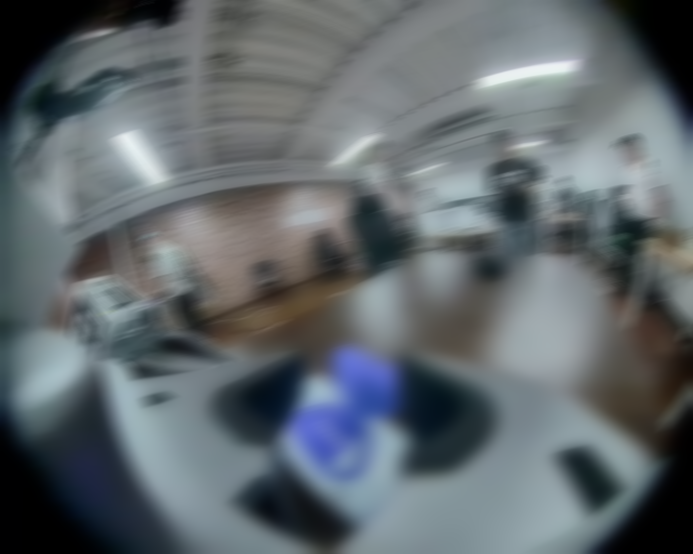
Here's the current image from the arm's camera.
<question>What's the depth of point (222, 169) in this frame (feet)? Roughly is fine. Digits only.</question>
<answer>7</answer>
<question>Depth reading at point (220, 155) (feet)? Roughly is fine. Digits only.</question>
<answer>7</answer>
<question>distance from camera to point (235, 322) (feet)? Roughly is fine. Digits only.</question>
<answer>8</answer>
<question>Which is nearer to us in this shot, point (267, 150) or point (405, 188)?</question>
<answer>point (267, 150)</answer>
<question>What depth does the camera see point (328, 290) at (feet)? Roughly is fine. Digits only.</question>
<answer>10</answer>
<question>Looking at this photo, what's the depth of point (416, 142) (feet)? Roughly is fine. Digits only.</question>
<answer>11</answer>
